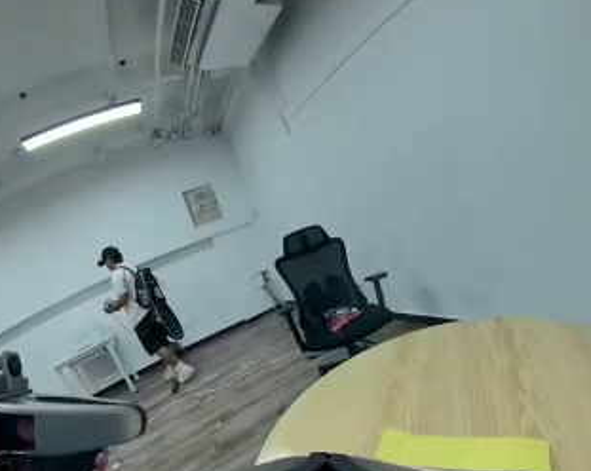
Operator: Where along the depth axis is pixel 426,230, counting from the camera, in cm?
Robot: roughly 190.0 centimetres
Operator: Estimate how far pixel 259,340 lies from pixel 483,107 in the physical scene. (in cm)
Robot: roughly 311.4 centimetres
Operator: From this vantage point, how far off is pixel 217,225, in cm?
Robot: roughly 441.7 centimetres
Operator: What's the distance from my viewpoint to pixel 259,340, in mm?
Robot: roughly 3293 millimetres
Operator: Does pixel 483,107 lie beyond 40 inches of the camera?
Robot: yes
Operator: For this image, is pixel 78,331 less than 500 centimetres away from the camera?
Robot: yes
